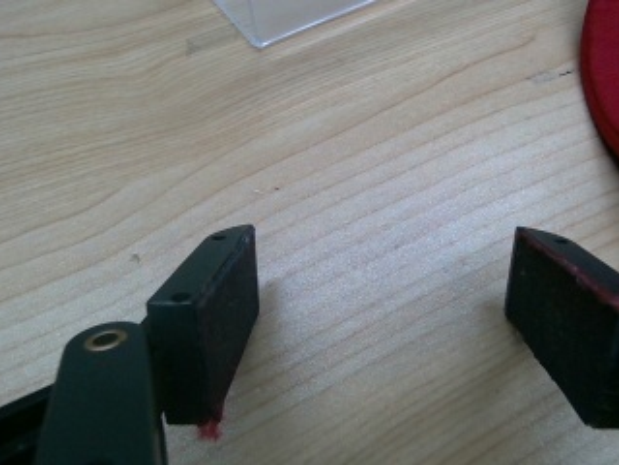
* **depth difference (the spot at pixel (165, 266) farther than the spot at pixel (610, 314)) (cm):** 8.4
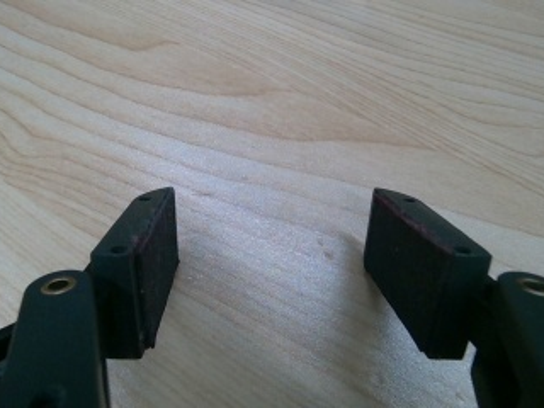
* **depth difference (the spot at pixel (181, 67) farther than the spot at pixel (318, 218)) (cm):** 2.8
